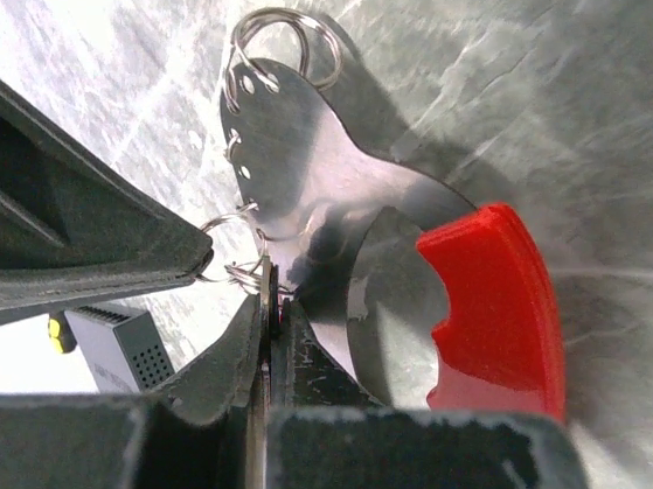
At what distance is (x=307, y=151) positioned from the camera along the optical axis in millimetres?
121

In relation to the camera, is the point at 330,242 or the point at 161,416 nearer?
the point at 161,416

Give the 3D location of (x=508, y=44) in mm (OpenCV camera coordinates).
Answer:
(32, -36, 92)

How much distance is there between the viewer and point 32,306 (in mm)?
128

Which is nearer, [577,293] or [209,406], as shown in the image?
[209,406]

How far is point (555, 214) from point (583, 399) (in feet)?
0.14

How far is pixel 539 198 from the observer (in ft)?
0.32

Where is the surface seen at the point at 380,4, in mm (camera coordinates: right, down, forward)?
(11, -51, 108)

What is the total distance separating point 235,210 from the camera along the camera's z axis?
0.18 meters

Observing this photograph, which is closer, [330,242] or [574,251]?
[574,251]

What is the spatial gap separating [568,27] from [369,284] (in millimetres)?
82

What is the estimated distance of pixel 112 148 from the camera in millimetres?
258

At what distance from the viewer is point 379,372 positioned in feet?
0.52

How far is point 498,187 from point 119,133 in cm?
20.0

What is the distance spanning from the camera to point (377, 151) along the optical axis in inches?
4.89

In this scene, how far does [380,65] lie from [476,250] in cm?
5.4

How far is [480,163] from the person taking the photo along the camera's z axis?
0.344 ft
